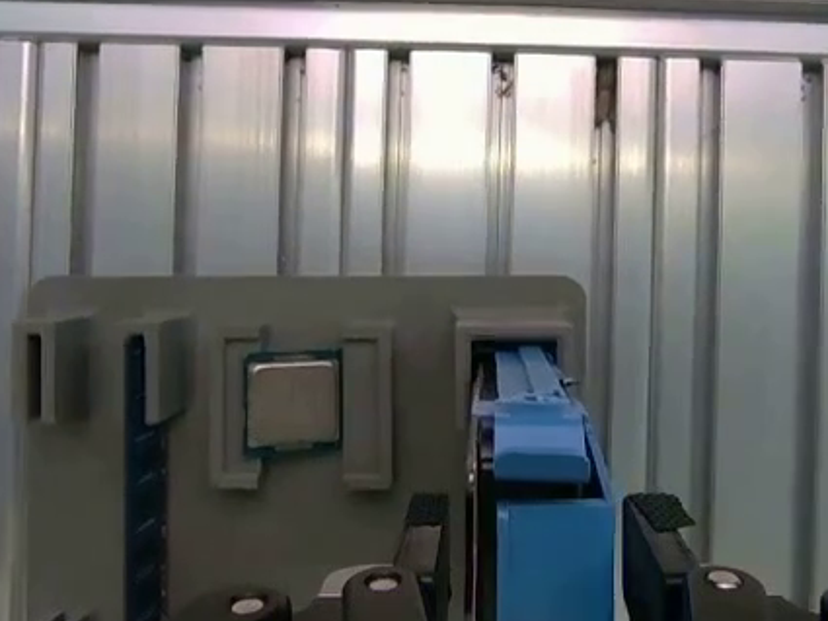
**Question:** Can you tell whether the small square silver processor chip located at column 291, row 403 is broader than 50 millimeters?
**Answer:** no

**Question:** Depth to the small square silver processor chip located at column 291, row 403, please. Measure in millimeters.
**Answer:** Approximately 275 millimeters.

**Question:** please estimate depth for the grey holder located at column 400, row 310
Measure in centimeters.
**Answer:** Roughly 28.5 centimeters from the viewpoint.

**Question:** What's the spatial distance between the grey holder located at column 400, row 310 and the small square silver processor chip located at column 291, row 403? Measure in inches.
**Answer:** roughly 2.0 inches

